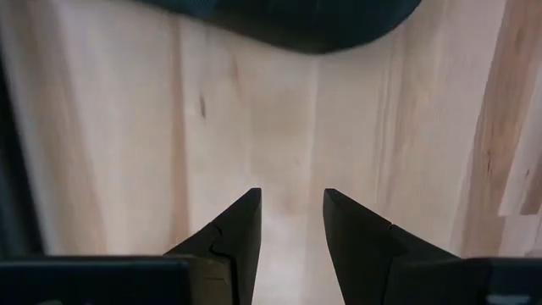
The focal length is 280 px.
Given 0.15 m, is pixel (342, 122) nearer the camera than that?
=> Nope
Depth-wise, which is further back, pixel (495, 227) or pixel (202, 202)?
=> Pixel (495, 227)
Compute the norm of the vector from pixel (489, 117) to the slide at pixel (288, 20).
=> 0.200 m
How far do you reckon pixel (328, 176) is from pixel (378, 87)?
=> 0.077 m
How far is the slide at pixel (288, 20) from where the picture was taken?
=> 0.131 m
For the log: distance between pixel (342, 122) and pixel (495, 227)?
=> 0.197 m
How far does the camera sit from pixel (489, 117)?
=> 0.225 m
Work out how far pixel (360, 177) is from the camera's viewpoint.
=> 0.223 m
